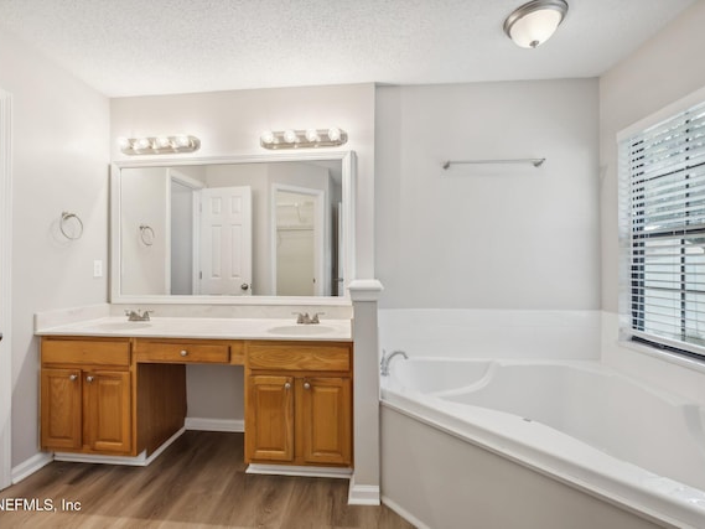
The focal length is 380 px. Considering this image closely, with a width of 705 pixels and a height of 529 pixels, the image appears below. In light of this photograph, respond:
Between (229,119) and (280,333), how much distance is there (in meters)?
1.55

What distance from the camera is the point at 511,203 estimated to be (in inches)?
101

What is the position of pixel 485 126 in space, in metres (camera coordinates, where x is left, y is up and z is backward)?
(-0.89, 0.92, -2.57)

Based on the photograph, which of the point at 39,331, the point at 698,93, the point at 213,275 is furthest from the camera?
the point at 213,275

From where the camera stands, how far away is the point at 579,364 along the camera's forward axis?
235 centimetres

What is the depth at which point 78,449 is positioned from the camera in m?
2.07

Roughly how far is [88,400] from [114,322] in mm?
556

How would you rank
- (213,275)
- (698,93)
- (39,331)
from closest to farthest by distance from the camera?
(698,93)
(39,331)
(213,275)

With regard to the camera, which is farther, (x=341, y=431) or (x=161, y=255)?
(x=161, y=255)

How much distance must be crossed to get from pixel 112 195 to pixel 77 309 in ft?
2.74

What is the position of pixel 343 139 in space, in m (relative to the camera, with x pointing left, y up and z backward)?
(0.06, 0.84, -2.53)

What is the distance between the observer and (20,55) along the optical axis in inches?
78.3

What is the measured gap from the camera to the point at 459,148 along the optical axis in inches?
102

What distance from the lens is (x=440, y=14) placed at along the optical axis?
1.85 metres

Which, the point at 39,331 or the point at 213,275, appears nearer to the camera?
the point at 39,331

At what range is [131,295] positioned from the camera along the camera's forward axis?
8.73 feet

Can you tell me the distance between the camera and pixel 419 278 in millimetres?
2592

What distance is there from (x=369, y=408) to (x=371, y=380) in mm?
133

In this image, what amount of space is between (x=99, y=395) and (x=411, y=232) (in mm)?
2120

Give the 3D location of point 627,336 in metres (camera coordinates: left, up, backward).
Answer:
(-1.64, -0.43, -2.31)

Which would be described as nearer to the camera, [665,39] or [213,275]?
[665,39]

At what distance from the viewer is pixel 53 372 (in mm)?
2084

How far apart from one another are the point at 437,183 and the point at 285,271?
3.93 ft
